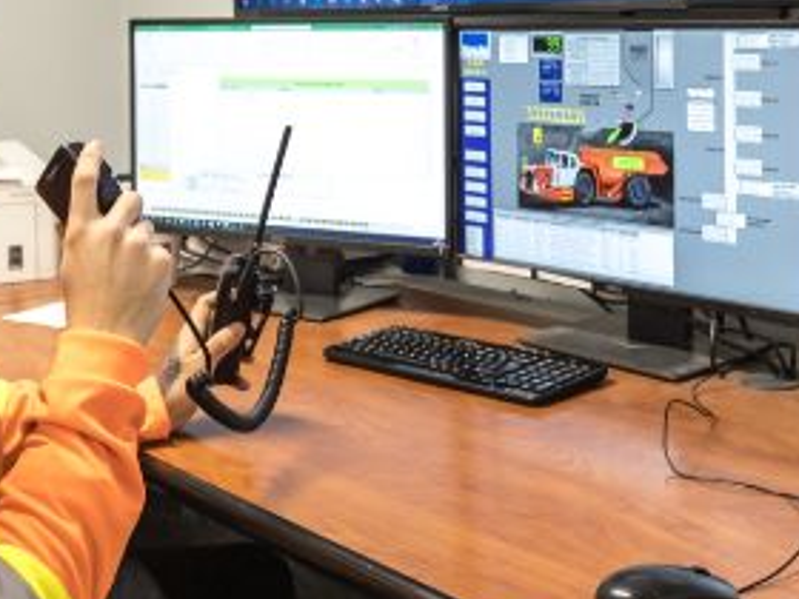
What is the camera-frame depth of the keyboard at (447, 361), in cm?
187.1
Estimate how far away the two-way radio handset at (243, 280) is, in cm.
177.5
